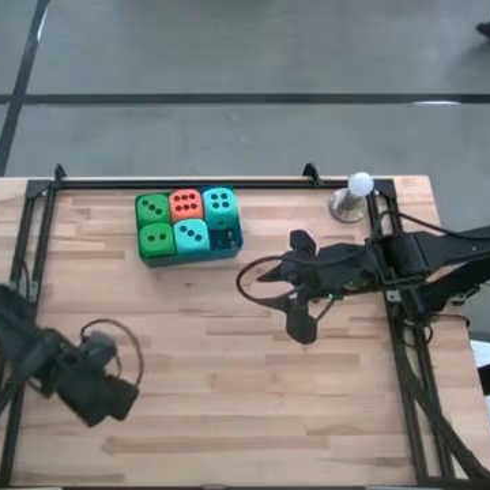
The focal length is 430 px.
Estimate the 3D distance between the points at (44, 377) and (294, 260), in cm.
42.1
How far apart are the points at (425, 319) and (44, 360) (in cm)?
74.4
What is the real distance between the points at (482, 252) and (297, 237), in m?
0.269
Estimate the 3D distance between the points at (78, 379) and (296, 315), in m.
0.342
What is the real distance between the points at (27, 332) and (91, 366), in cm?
15.0
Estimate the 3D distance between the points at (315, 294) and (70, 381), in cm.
39.6
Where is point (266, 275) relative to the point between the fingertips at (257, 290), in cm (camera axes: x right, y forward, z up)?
1.4, -0.6, 2.7
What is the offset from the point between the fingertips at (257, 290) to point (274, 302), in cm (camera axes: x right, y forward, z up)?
2.1, -4.8, -1.5
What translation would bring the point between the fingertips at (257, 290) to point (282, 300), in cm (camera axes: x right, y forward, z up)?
3.0, -7.0, -0.8
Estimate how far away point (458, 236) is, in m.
0.634
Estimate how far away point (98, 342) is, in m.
0.763
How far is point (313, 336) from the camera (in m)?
0.686
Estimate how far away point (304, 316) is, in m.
0.671
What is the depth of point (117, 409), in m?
0.717
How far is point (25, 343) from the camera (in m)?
0.607
